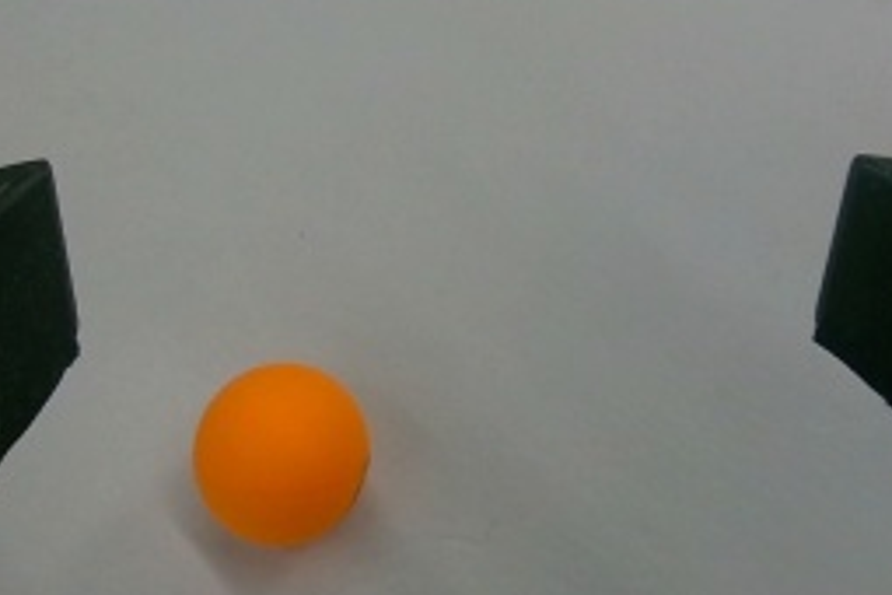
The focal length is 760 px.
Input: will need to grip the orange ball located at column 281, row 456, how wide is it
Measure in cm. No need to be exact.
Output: 4cm
